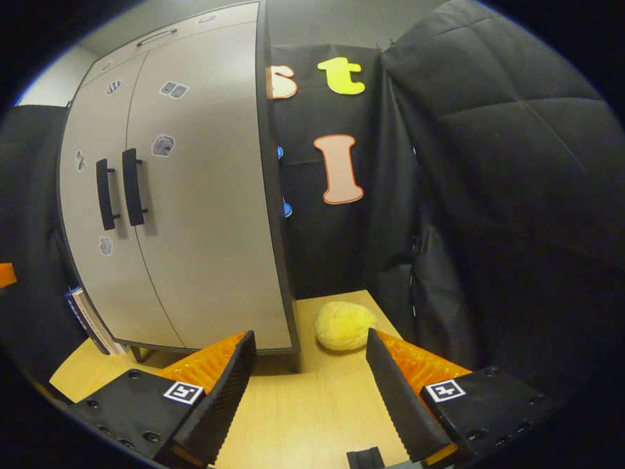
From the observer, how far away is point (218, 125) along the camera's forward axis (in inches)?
11.63

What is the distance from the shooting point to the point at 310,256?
2.973ft

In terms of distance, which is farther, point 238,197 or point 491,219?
point 491,219

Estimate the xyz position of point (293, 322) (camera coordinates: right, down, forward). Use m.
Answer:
(-0.036, 0.192, 0.403)

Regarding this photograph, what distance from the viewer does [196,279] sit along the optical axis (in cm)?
35.7

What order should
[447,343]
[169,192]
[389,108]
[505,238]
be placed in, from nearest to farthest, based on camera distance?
[169,192]
[505,238]
[447,343]
[389,108]

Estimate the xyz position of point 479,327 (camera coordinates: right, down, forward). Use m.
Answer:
(0.593, 0.367, 0.579)

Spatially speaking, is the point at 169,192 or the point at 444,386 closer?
the point at 444,386

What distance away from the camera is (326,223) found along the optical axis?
890mm

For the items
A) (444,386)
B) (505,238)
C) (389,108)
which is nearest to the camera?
(444,386)

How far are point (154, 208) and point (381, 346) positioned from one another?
389 mm

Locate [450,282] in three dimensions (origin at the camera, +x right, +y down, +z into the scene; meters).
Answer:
(0.539, 0.210, 0.753)

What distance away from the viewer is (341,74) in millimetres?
786

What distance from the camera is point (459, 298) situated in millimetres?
709

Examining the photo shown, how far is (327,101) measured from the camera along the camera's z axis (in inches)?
31.52

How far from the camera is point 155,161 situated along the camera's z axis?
29.6cm

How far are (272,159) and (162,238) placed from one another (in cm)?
24.0

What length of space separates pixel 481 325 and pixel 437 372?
0.770 meters

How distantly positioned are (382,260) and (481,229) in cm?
47.4

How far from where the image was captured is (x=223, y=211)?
33.2 cm

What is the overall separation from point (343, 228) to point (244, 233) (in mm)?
608

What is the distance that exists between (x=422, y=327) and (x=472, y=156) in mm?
802
